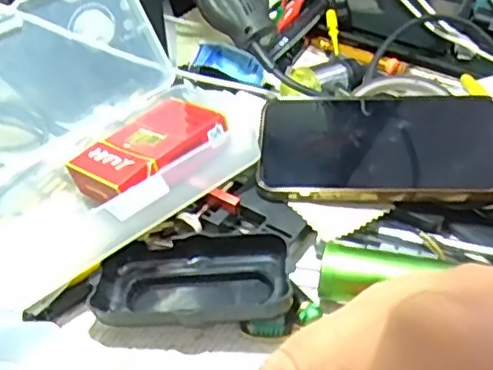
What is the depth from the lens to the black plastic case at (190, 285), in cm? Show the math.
Opposite edges: (88, 295), (289, 278)
Actual span across the view ≈ 11.5 cm
Span in pixels = √((289 - 88)² + (295 - 278)²) = 202 px
Focal length ≈ 650 px
Depth = focal length × actual span / span in pixels = 650 × 11.5 / 202 = 37.0 cm
